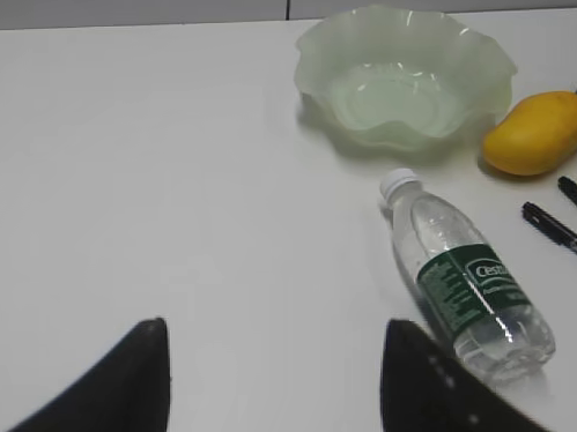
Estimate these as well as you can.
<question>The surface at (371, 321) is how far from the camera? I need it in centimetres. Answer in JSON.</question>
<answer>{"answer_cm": 41.3}</answer>
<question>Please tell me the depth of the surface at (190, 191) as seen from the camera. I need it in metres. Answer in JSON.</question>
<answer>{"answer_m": 0.494}</answer>
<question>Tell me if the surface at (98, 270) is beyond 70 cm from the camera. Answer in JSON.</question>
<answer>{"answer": false}</answer>
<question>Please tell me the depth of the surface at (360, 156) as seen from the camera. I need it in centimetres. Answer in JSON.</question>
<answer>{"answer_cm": 53.5}</answer>
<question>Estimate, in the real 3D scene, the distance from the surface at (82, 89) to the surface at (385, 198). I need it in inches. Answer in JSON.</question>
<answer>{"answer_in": 13.3}</answer>
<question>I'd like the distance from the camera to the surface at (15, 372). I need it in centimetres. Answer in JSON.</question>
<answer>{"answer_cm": 37.2}</answer>
